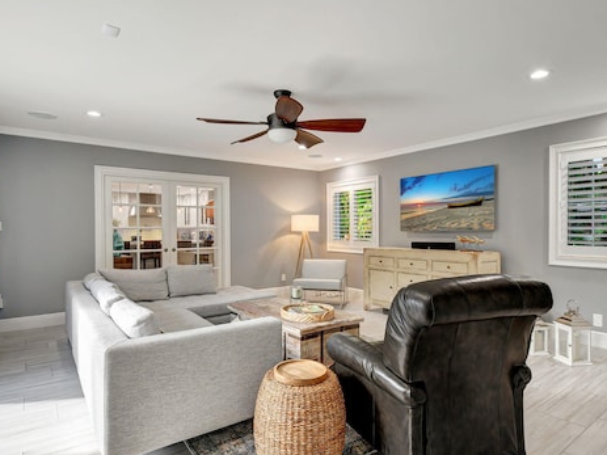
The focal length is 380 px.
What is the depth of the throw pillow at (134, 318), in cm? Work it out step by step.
Endpoints: (110, 317), (155, 318)
Actual size ≈ 25.5 cm
Apparent size = sqrt((155 - 110)^2 + (318 - 317)^2) = 45 px
Depth = focal length * actual size / apparent size = 380 * 25.5 / 45 = 215.3 cm
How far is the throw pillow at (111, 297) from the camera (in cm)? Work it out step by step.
Endpoints: (94, 281), (114, 303)
Actual size ≈ 21.1 cm
Apparent size = sqrt((114 - 94)^2 + (303 - 281)^2) = 30 px
Depth = focal length * actual size / apparent size = 380 * 21.1 / 30 = 267.3 cm
